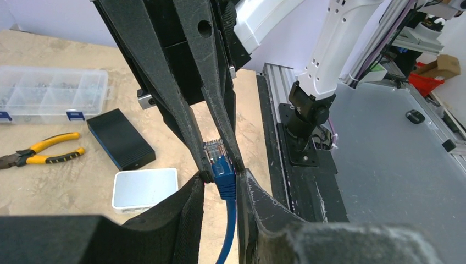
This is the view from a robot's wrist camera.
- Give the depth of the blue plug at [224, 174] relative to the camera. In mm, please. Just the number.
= 131
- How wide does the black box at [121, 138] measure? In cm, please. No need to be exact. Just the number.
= 7
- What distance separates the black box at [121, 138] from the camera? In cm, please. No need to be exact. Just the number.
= 45
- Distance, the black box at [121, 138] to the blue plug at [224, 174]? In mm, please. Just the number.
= 382
